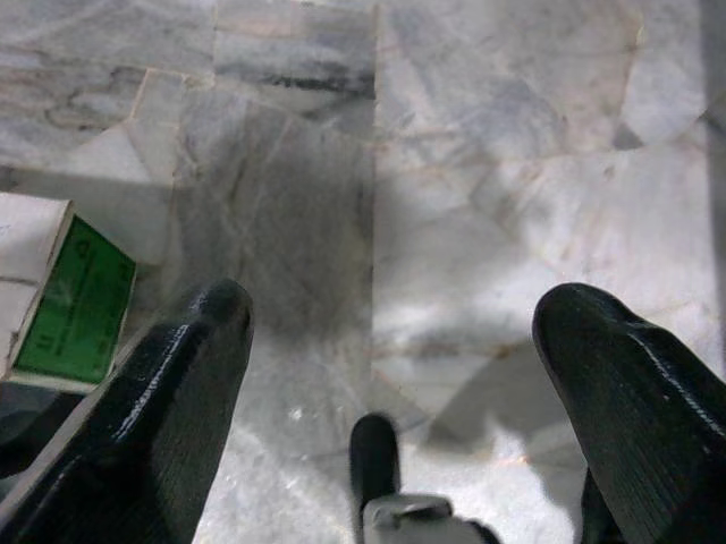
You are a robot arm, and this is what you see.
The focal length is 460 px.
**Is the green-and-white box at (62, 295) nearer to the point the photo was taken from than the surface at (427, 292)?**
Yep

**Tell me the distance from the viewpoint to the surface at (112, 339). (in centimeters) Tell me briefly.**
The distance between the lens and the surface at (112, 339) is 62.6 cm.

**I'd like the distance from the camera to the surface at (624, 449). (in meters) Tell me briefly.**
The camera is separated from the surface at (624, 449) by 0.073 m.

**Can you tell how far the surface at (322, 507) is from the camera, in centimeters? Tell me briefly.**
The distance between the lens and the surface at (322, 507) is 62.6 cm.

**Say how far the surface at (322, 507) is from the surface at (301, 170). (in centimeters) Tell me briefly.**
As the crow flies, the surface at (322, 507) to the surface at (301, 170) is 49.0 cm.

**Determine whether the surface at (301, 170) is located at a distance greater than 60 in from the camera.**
Nope

